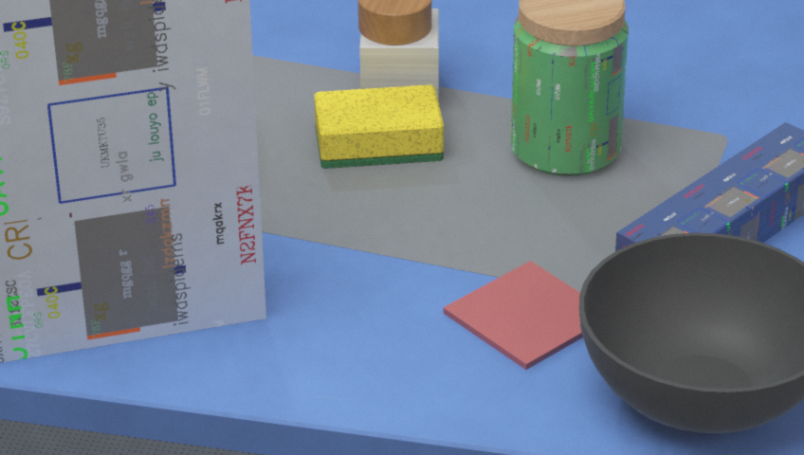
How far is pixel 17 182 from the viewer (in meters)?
1.278

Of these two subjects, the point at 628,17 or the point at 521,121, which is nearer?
the point at 521,121

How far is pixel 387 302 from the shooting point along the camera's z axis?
1396 millimetres

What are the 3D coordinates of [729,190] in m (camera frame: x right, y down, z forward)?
(0.215, -0.025, 1.431)

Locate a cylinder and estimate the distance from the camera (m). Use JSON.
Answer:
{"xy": [394, 20], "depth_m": 1.538}

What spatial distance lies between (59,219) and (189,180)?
8.0cm

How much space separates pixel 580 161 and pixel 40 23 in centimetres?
43.3

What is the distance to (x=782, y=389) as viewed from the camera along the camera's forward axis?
1231mm

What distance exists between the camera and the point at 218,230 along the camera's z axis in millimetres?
1334

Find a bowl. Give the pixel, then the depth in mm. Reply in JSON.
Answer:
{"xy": [699, 330], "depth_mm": 1354}

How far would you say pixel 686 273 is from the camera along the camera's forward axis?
1.355m

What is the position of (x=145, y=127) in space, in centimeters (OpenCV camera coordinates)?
(-15.0, -5.9, 127.9)

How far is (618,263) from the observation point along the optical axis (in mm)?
1333

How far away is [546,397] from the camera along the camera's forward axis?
4.324 feet

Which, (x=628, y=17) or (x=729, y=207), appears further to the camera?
(x=628, y=17)

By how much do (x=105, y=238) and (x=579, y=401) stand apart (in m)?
0.302

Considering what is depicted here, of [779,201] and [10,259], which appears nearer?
[10,259]

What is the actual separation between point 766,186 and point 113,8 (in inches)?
18.15

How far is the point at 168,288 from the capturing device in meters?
1.349
